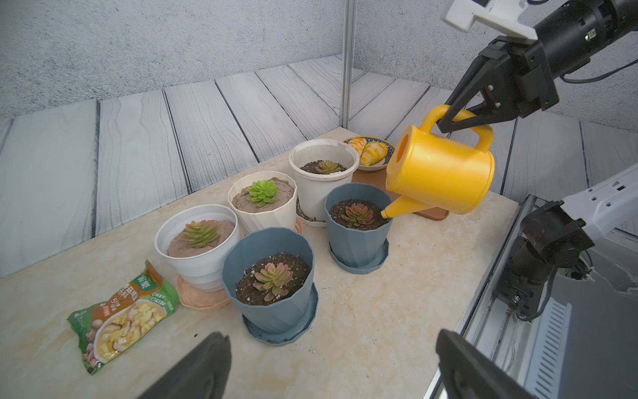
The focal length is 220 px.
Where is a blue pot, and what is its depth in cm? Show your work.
Location: (275, 318)
Edge pixels: (240, 310), (308, 242)
Apparent size = √((308 − 240)² + (310 − 242)²) = 96 px
Physical size ≈ 13.4 cm
Depth = focal length × physical size ÷ apparent size = 220 × 13.4 ÷ 96 = 30.7 cm
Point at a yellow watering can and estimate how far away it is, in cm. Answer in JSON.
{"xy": [439, 171], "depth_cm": 29.9}
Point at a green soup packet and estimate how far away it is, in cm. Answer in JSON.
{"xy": [111, 325], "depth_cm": 36.8}
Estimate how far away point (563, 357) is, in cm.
36.6
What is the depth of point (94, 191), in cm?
50.3
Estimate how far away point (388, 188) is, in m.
0.341
